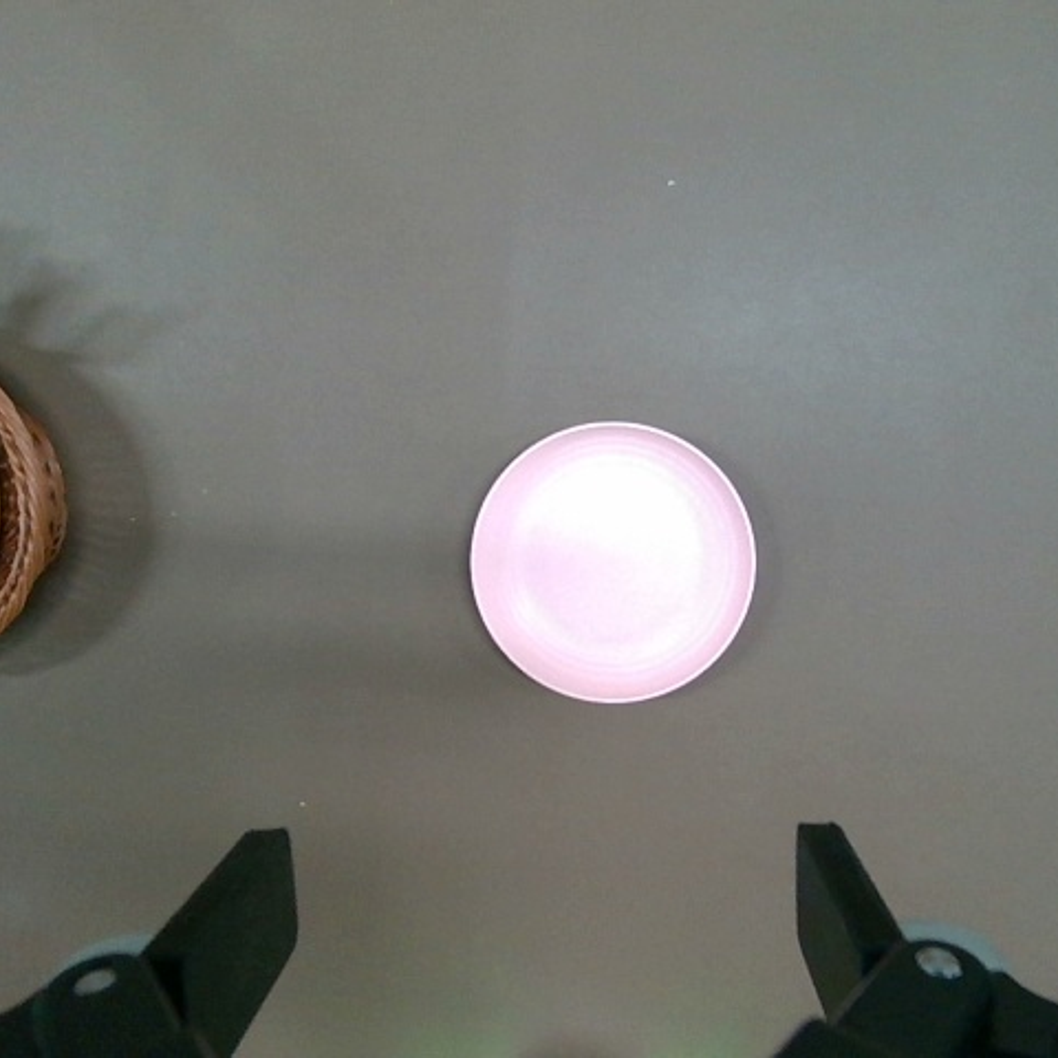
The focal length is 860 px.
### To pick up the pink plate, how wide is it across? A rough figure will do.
20 cm.

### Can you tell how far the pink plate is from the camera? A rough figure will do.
60 cm.

